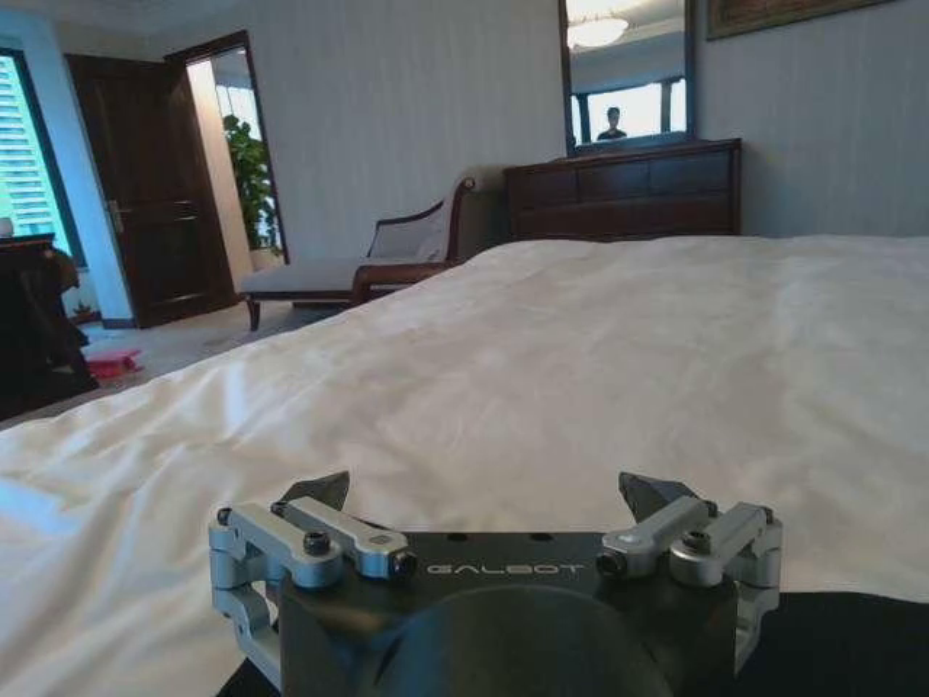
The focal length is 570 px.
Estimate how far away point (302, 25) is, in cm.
388.1
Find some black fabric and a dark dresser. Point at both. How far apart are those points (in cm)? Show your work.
Black fabric: at (831, 645), depth ≈ 21.2 cm
Dark dresser: at (678, 189), depth ≈ 267.2 cm
Gap across the image ≈ 126.6 cm
Depth gap = 267.2 - 21.2 = 246.0 cm
Total distance = √(gap across the image² + depth gap²) = √(126.6² + 246.0²) = 276.7 cm
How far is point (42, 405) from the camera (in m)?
2.754
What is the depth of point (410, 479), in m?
0.376
